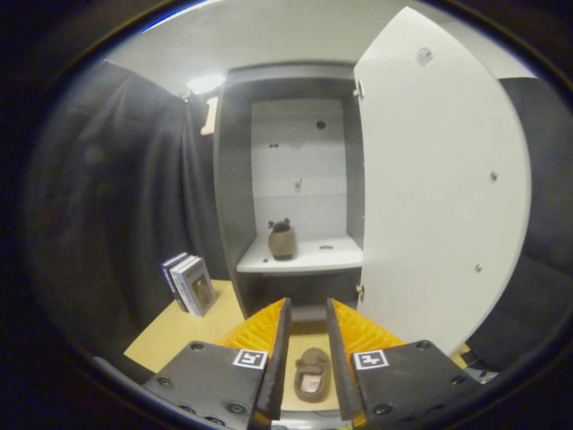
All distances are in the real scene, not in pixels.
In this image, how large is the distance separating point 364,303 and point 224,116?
2.249ft

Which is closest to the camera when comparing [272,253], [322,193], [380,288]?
[380,288]

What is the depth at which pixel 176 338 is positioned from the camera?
0.51 m

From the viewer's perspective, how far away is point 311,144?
0.71m

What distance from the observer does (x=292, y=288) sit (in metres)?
0.70

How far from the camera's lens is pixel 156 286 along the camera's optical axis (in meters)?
0.73

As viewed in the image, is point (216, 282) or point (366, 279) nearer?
point (366, 279)

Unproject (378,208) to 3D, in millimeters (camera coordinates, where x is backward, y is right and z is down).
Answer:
(-388, 197, -19)

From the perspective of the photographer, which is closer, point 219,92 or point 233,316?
point 219,92

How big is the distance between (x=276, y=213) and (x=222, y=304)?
53.2 cm

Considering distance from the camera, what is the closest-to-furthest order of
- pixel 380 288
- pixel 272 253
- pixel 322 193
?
pixel 380 288
pixel 272 253
pixel 322 193

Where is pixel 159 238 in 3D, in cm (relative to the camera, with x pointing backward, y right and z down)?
(-81.6, -63.9, 12.2)

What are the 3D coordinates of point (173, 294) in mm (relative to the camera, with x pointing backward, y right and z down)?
(-637, -472, 352)

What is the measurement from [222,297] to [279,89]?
1.01 metres

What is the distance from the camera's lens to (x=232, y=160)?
0.52m

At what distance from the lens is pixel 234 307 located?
0.75 meters

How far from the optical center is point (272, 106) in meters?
0.68

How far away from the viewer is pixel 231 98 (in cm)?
44.8

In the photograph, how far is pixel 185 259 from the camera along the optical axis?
718 millimetres

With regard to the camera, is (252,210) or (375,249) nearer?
(375,249)

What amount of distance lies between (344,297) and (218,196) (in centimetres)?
55.0

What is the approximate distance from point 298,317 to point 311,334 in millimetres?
133

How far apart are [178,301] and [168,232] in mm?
398
